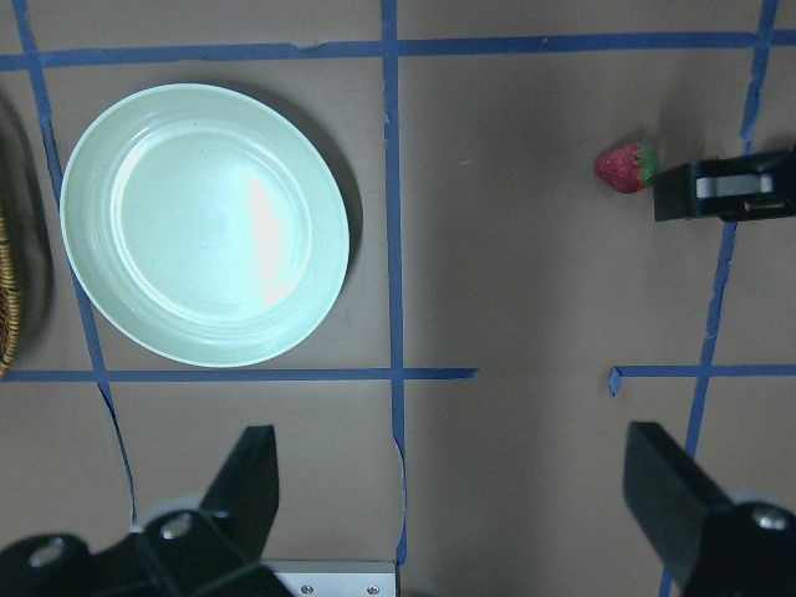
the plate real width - 7.7 inches
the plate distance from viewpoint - 16.3 inches
